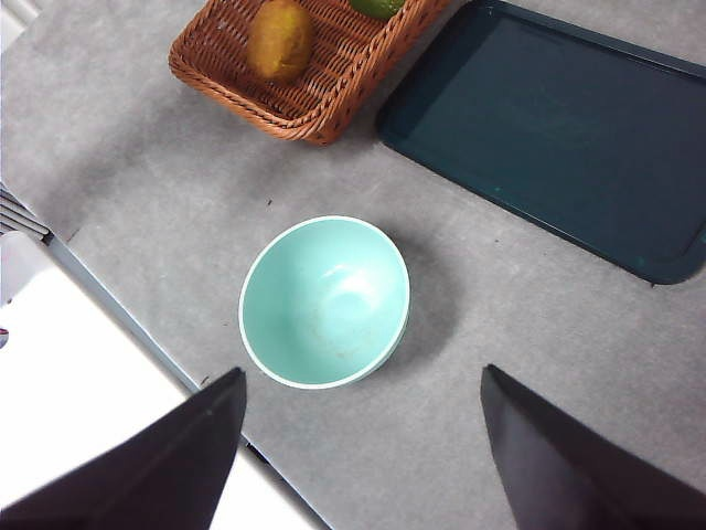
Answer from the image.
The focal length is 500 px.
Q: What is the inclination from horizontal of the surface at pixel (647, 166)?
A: ~1 deg.
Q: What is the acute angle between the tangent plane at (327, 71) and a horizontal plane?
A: ~1 deg.
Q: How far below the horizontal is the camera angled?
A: ~62 deg.
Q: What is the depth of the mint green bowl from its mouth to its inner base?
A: ~0.057 metres.
